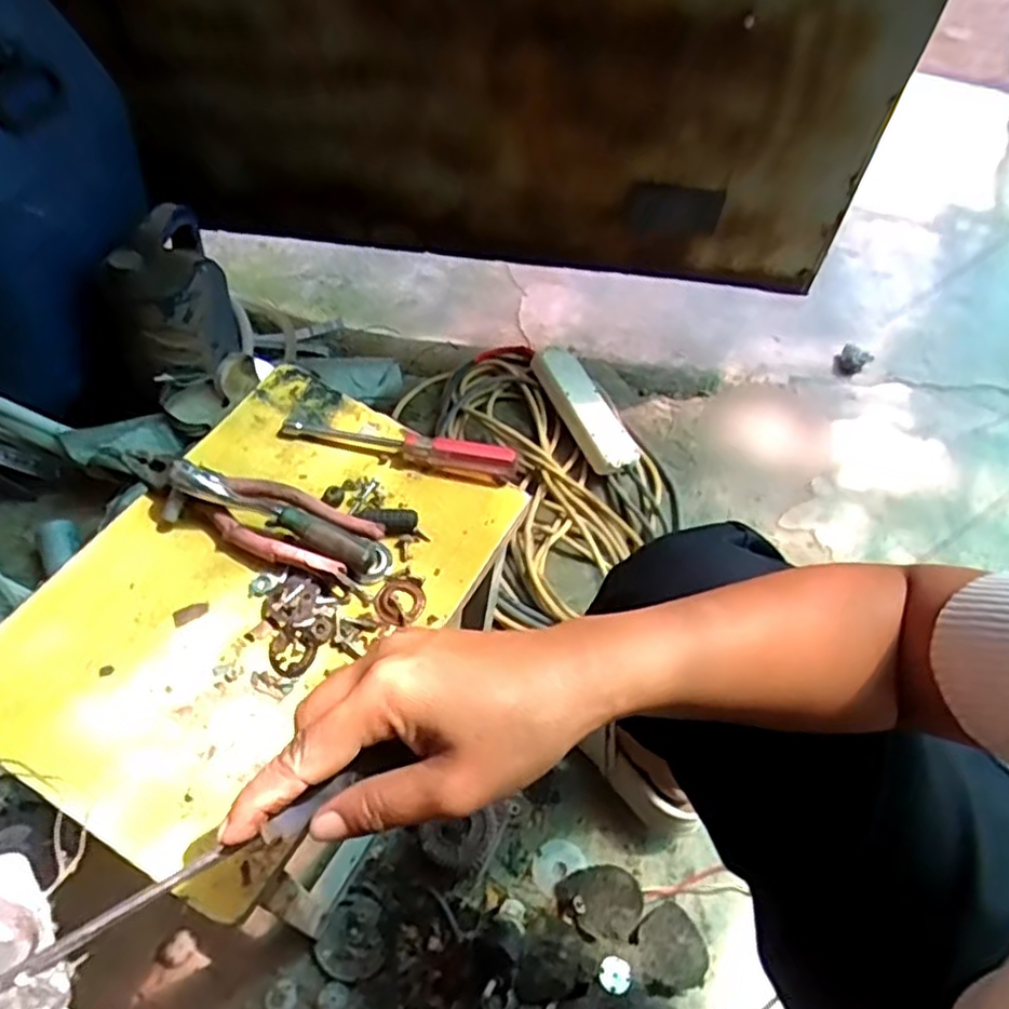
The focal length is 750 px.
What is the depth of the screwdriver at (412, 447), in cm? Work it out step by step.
Edge pixels: (279, 431), (516, 468)
Physical span across the line of sight: about 18.1 cm
Apparent span = sqrt((516 - 279)^2 + (468 - 431)^2) = 240 px
Distance from the camera = focal length * physical span / apparent span = 750 * 18.1 / 240 = 56.6 cm
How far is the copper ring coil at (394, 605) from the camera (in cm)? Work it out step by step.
Edge pixels: (373, 601), (426, 601)
Physical span across the line of sight: about 3.6 cm
Apparent span = 426 - 373 = 53 px
Distance from the camera = focal length * physical span / apparent span = 750 * 3.6 / 53 = 50.9 cm
